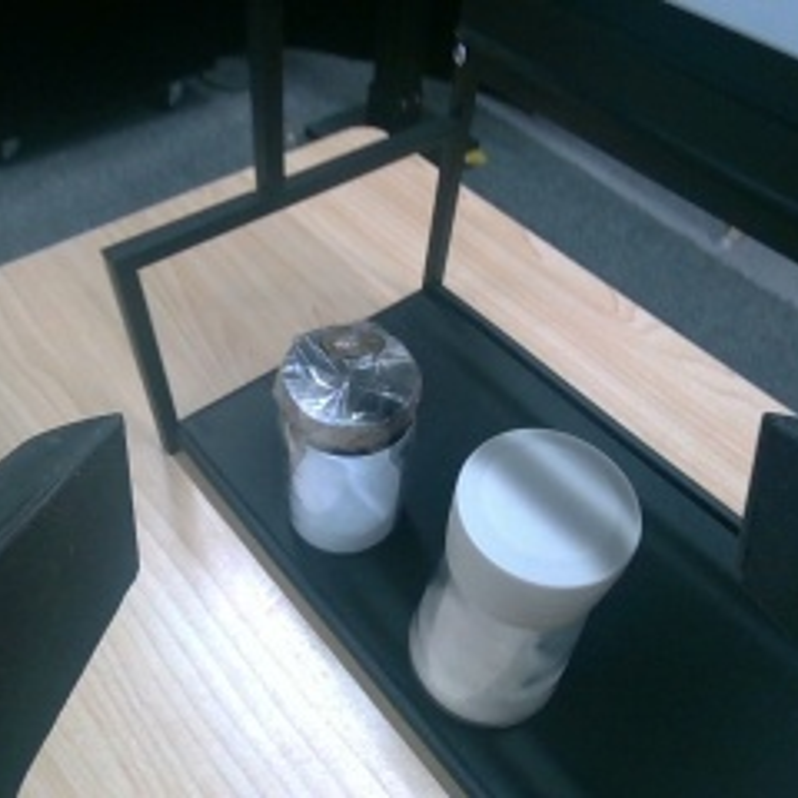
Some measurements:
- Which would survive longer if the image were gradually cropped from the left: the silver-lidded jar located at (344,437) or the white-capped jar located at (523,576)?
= the white-capped jar
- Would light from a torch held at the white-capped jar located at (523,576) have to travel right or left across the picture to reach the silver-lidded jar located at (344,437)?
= left
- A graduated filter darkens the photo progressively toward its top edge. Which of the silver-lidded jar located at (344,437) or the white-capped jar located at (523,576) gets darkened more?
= the silver-lidded jar
